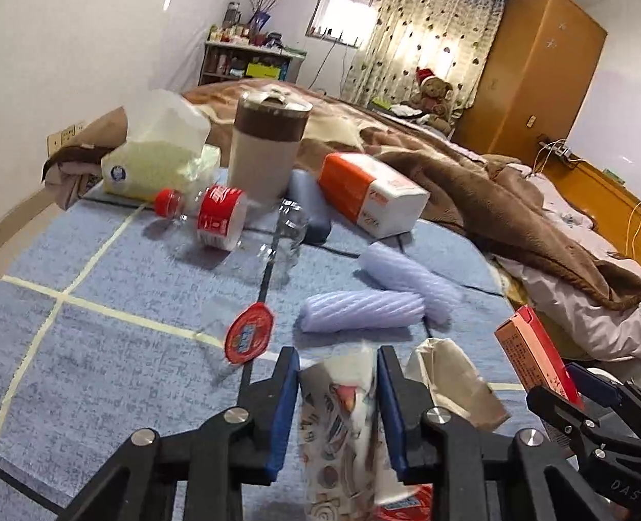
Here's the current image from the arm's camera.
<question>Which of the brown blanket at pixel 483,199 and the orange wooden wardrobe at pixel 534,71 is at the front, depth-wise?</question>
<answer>The brown blanket.</answer>
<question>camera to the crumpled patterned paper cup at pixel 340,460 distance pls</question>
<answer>~0.09 meters.</answer>
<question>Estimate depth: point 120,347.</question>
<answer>~0.18 meters.</answer>
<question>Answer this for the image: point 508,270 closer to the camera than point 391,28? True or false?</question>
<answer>True.</answer>
